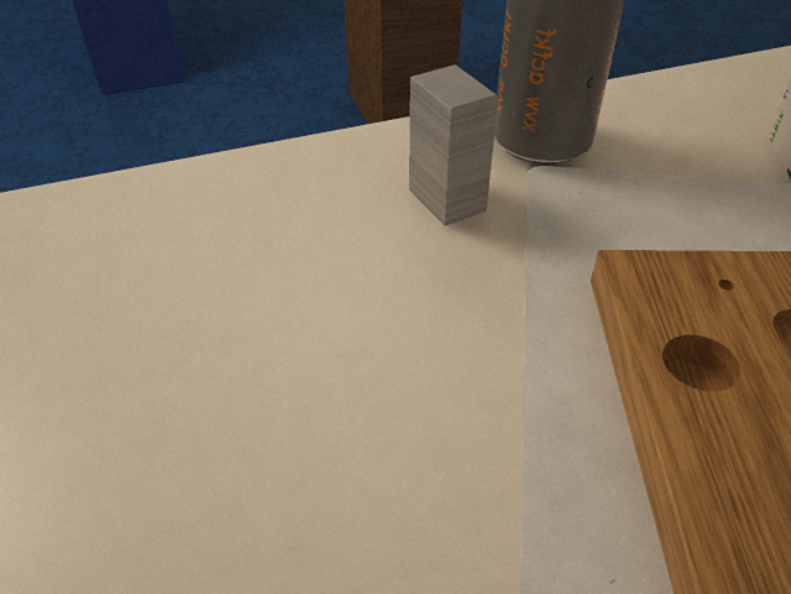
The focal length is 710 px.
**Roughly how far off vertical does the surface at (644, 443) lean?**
About 0 degrees.

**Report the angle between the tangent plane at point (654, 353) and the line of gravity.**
About 90 degrees.

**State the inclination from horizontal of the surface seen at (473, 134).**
About 90 degrees.

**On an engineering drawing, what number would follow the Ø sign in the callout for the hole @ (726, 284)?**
About 6 mm.

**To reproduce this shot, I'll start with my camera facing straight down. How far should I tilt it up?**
About 46 degrees.

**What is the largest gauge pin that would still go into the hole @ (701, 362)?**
About 26 mm.

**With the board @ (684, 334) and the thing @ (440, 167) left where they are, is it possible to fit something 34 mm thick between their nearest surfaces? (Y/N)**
Y.

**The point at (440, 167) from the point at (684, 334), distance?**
About 124 mm.

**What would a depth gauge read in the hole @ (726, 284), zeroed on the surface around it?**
About 4 mm.

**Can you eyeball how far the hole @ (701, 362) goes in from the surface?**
About 14 mm.

